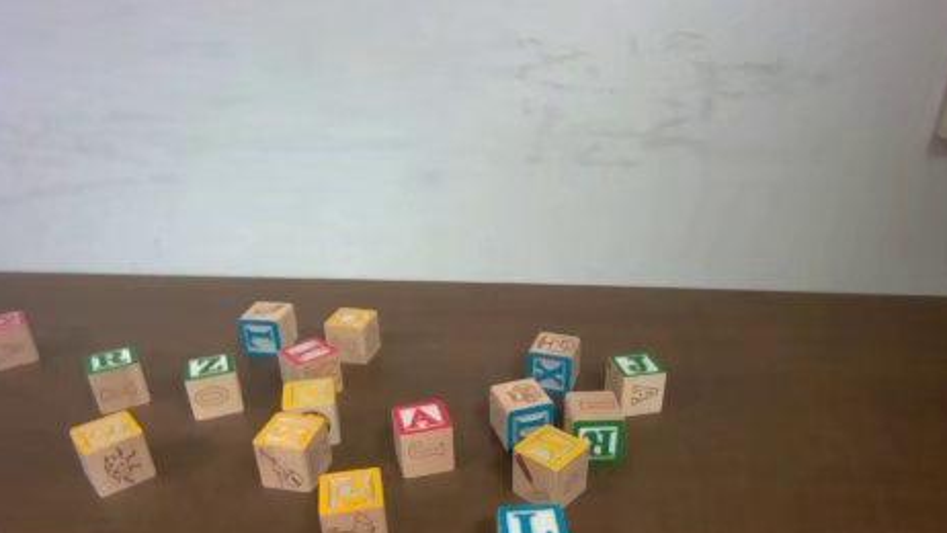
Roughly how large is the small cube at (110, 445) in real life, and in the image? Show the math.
Physical span ≈ 4.0 cm
Endpoints: (101, 419), (126, 487)
Apparent span = √((126 − 101)² + (487 − 419)²) = 72 px
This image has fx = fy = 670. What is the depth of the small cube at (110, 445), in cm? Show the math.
Distance = focal length × physical span / apparent span = 670 × 4.0 / 72 = 37.2 cm
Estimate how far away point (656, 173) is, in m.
0.576
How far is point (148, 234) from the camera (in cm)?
62.0
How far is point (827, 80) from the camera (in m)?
0.533
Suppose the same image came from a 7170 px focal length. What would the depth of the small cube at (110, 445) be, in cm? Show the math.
Distance = focal length × physical span / apparent span = 7170 × 4.0 / 72 = 398.3 cm
